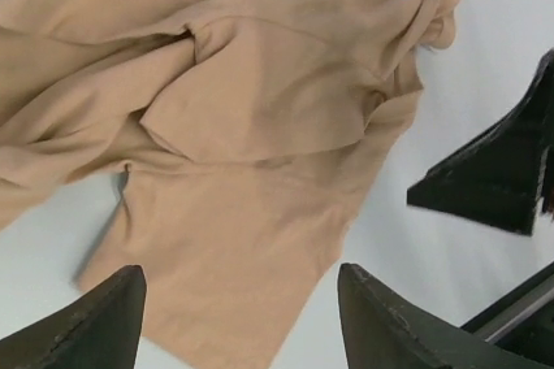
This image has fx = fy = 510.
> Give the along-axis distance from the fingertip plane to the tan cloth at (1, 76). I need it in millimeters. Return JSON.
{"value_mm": 185}
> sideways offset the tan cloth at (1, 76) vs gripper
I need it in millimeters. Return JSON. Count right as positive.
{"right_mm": -149}
